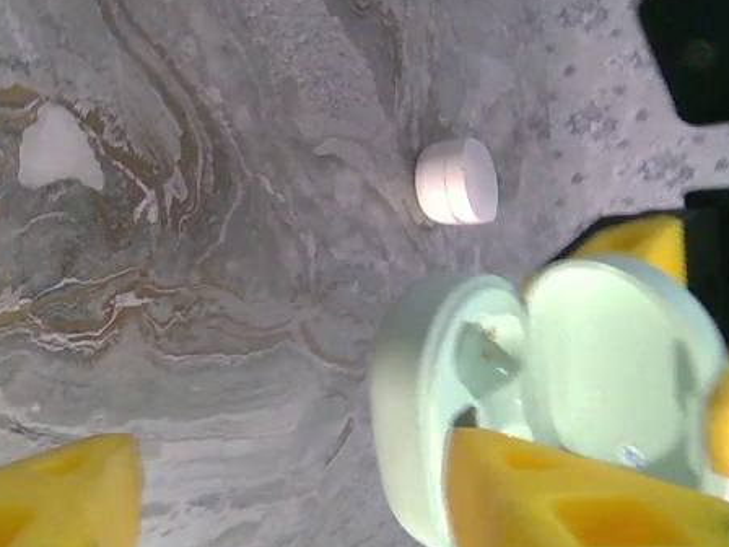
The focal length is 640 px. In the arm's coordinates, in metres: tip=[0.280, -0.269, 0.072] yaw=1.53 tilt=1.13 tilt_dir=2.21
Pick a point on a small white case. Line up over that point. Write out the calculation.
Small white case: at (454, 179)
Spot straight below the gripper: (31, 431)
Offset right in the picture ≈ 0.199 m
Offset up in the picture ≈ 0.086 m
Picture right, in the arm's axes = (cos(yaw), sin(yaw)) = (cos(1.53), sin(1.53)) = (0.041, 0.999)
Picture up, in the arm's axes = (-sin(yaw), cos(yaw)) = (-0.999, 0.041)
Move = offset right · picture right + offset up · picture up = 0.199 · (0.041, 0.999) + 0.086 · (-0.999, 0.041) = (-0.078, 0.202) m
Target = tip + move = (0.280, -0.269) + (-0.078, 0.202) = (0.202, -0.067) m
Length of the move = √((-0.078)² + 0.202²) = 0.217 m
Lined up before moving (within 0.02 m)? 0.217 ≥ 0.02, so no
